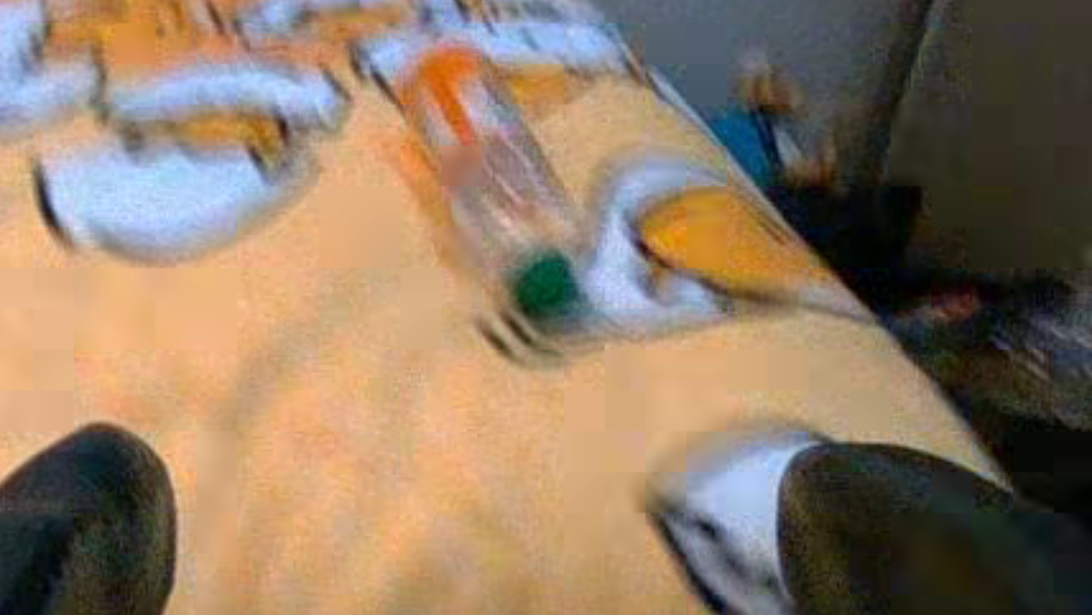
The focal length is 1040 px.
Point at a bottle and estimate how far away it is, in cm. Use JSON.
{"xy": [516, 223], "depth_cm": 47.2}
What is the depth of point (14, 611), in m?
0.068
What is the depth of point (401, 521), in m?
0.344
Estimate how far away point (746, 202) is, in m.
0.523
